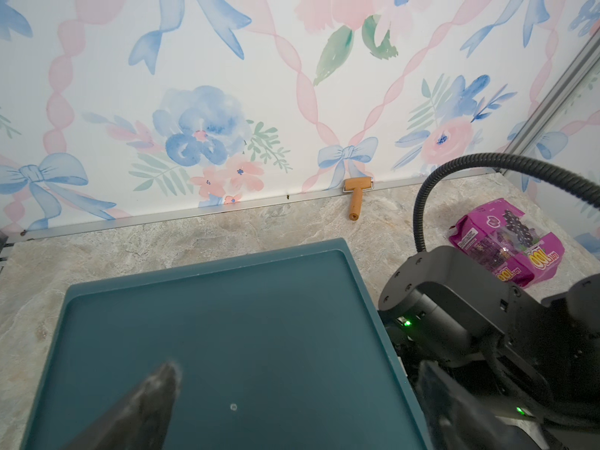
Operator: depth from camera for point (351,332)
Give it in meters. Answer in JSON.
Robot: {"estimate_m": 0.168}
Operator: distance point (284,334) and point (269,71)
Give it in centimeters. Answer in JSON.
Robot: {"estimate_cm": 38.7}
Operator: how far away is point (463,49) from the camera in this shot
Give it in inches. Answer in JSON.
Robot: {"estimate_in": 18.8}
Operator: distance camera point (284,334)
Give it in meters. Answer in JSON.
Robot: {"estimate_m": 0.163}
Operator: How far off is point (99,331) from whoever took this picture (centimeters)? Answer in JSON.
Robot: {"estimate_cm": 15.4}
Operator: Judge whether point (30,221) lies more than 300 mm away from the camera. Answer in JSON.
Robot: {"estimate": true}
